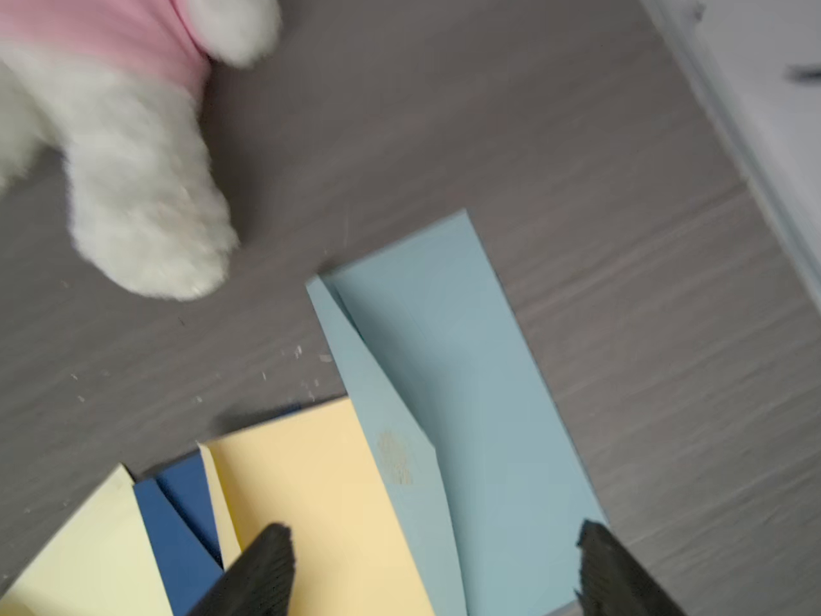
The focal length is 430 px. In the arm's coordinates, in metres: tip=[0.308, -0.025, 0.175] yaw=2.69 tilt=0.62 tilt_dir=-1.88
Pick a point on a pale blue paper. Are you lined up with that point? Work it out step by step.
Pale blue paper: pixel (421, 298)
Where the gripper would land if lowered straight down: (474, 433)
Gap right in the picture ~ -0.033 m
Gap up in the picture ~ 0.076 m
Picture right, in the arm's axes = (cos(yaw), sin(yaw)) = (cos(2.69), sin(2.69)) = (-0.900, 0.436)
Picture up, in the arm's axes = (-sin(yaw), cos(yaw)) = (-0.436, -0.900)
Move = gap right * picture right + gap up * picture up = -0.033 * (-0.900, 0.436) + 0.076 * (-0.436, -0.900) = (-0.003, -0.083) m
Target = tip + move = (0.308, -0.025) + (-0.003, -0.083) = (0.305, -0.108) m
Distance to move = sqrt((-0.003)**2 + (-0.083)**2) = 0.083 m
Lined up (within 0.02 m)? 0.083 >= 0.02, so no
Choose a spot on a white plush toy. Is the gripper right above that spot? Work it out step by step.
White plush toy: pixel (78, 6)
Where the gripper would land if lowered straight down: (474, 433)
Gap right in the picture ~ -0.190 m
Gap up in the picture ~ 0.199 m
Picture right, in the arm's axes = (cos(yaw), sin(yaw)) = (cos(2.69), sin(2.69)) = (-0.900, 0.436)
Picture up, in the arm's axes = (-sin(yaw), cos(yaw)) = (-0.436, -0.900)
Move = gap right * picture right + gap up * picture up = -0.190 * (-0.900, 0.436) + 0.199 * (-0.436, -0.900) = (0.084, -0.262) m
Target = tip + move = (0.308, -0.025) + (0.084, -0.262) = (0.392, -0.287) m
Distance to move = sqrt(0.084**2 + (-0.262)**2) = 0.275 m
Lined up (within 0.02 m)? 0.275 >= 0.02, so no
